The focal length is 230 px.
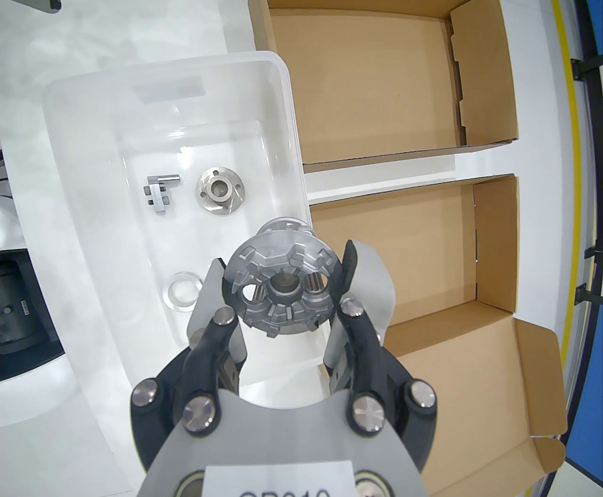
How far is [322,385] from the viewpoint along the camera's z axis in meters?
0.34

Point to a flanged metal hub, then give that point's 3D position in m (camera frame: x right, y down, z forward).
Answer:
(220, 189), at (-0.093, -0.069, 0.272)

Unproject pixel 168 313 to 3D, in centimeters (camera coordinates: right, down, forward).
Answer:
(-16.5, 8.5, 28.8)

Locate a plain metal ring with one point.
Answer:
(166, 292)

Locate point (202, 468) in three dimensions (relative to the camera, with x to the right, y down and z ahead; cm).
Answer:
(-2.1, 4.9, 4.8)

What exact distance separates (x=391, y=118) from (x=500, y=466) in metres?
0.53

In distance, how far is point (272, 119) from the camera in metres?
0.23

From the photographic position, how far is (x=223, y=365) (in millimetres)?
75

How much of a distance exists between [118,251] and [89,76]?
0.601 feet

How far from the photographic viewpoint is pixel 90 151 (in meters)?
0.21

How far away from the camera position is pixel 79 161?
0.19m

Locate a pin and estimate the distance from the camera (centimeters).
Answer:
[160,189], 25.9 centimeters

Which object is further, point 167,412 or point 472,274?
point 472,274

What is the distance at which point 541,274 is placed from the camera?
47.2 cm

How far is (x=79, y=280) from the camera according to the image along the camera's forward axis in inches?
10.23

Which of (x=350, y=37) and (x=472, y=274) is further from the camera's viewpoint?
(x=472, y=274)

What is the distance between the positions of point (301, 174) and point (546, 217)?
0.60 metres

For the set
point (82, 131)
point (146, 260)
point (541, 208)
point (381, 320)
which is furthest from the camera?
point (541, 208)

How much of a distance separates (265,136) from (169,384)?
0.28 meters

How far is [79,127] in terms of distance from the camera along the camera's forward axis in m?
0.19
